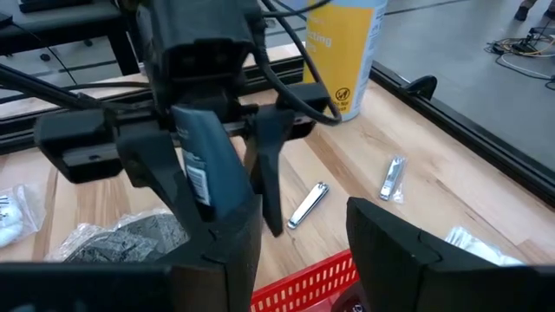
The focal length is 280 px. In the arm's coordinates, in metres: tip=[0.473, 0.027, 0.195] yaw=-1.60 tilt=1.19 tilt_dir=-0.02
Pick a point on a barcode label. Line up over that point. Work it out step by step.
Barcode label: at (202, 177)
Where the gripper would land: below the picture
Gap right in the picture ≈ -0.053 m
Gap up in the picture ≈ 0.040 m
Picture right, in the arm's axes = (cos(yaw), sin(yaw)) = (cos(-1.60), sin(-1.60)) = (-0.029, -1.000)
Picture up, in the arm's axes = (-sin(yaw), cos(yaw)) = (1.000, -0.029)
Move = gap right × picture right + gap up × picture up = -0.053 × (-0.029, -1.000) + 0.040 × (1.000, -0.029) = (0.042, 0.052) m
New position = tip + move = (0.473, 0.027) + (0.042, 0.052) = (0.515, 0.079) m
Distance to move = √(0.042² + 0.052²) = 0.067 m
Lined up to begin with (within 0.02 m)? 0.067 ≥ 0.02, so no
